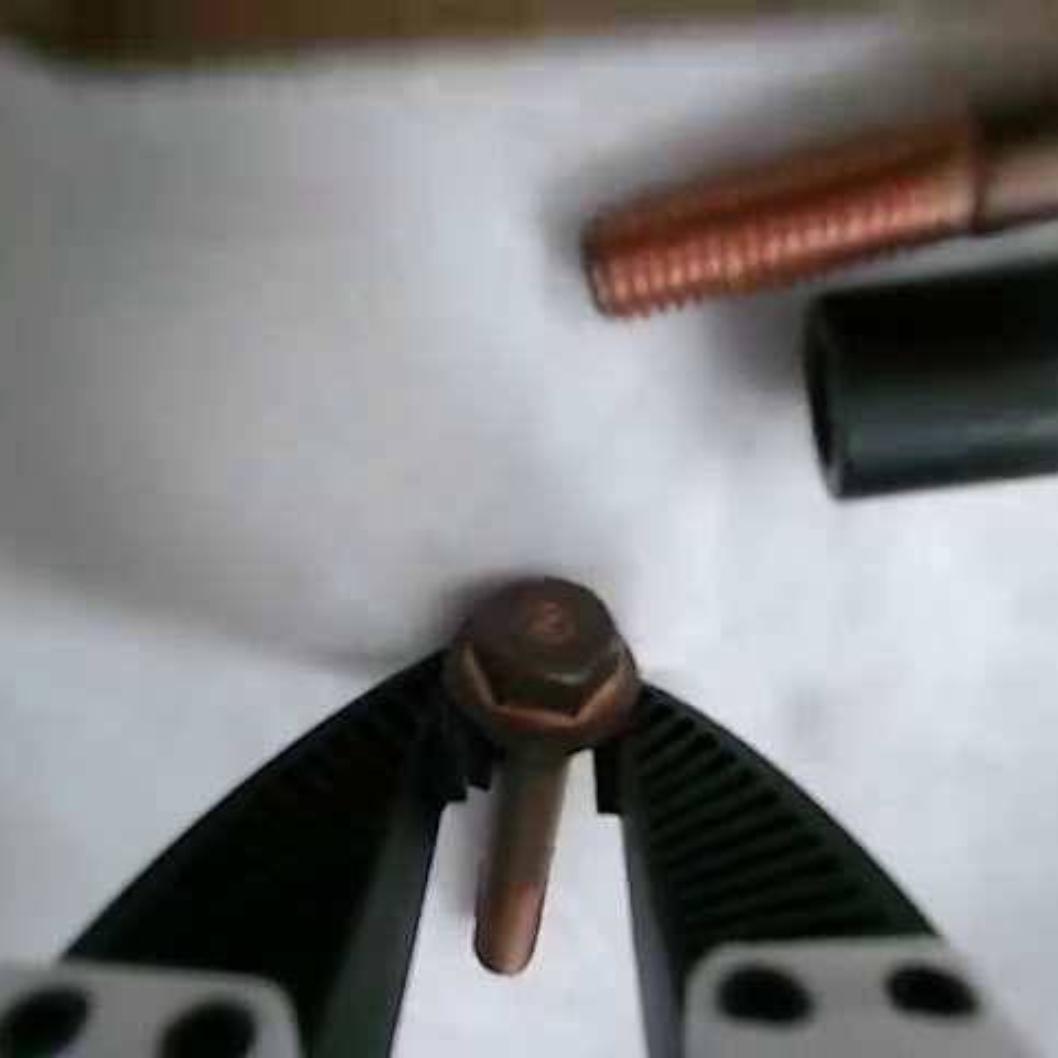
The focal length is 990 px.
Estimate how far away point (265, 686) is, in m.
0.13
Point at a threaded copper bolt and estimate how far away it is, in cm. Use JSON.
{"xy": [787, 221], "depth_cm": 8.2}
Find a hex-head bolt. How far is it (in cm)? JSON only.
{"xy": [541, 657], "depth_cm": 10.8}
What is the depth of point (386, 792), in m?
0.10
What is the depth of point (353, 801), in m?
0.10
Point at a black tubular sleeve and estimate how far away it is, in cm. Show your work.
Pixel: (1030, 364)
Opposite edges: (1022, 263), (1047, 473)
Apparent size = sqrt((1047 - 1022)^2 + (473 - 263)^2) = 211 px
Actual size ≈ 1.8 cm
Distance = focal length * actual size / apparent size = 990 * 1.8 / 211 = 8.4 cm
